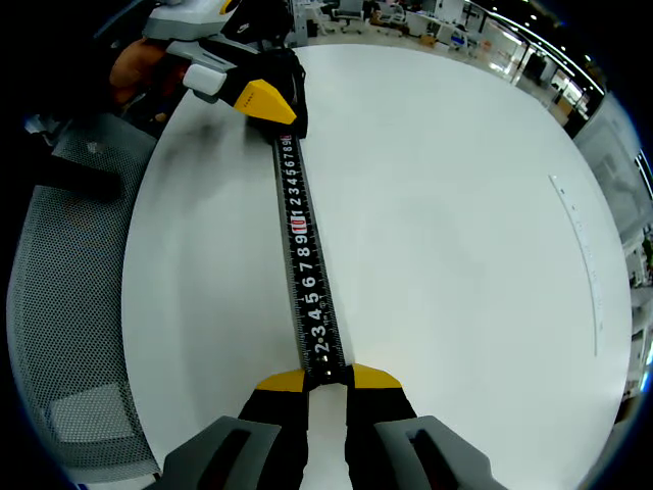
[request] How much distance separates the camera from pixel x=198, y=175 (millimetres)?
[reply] 172mm.
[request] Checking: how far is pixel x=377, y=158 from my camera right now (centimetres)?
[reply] 17.3cm.
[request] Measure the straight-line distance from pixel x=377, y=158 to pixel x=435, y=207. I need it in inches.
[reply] 2.6in.
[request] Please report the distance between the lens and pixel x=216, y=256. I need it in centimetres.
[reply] 14.8cm.
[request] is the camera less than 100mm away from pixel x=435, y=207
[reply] No.
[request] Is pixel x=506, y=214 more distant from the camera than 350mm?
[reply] No.
